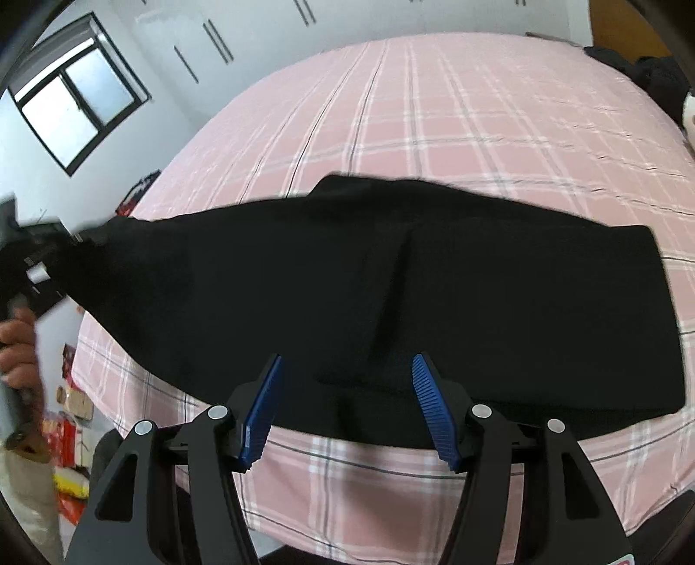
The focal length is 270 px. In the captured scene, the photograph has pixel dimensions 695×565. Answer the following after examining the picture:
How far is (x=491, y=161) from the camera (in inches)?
10.13

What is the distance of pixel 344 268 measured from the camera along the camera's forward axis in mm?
223

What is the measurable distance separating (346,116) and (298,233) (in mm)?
283

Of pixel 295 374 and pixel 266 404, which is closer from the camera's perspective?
pixel 266 404

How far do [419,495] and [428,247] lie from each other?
178 mm

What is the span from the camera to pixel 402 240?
210 mm

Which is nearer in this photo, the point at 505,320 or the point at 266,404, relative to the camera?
the point at 266,404

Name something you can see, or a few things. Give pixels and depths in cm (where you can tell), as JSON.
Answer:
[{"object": "pink plaid bed", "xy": [435, 109], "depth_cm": 34.6}, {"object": "window", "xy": [78, 96]}]

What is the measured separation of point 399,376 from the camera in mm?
170

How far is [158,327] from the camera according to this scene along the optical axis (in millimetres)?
259

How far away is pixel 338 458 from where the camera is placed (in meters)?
0.16

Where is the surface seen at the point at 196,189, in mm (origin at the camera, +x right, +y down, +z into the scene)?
(-304, -204, 448)

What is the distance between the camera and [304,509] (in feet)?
0.47

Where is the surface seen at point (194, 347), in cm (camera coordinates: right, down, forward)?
(-15.4, 5.4, 23.4)

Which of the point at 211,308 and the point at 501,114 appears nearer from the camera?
the point at 211,308

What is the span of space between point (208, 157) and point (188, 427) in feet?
2.21

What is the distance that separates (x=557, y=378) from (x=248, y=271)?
0.28 m

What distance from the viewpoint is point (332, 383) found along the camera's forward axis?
0.597ft
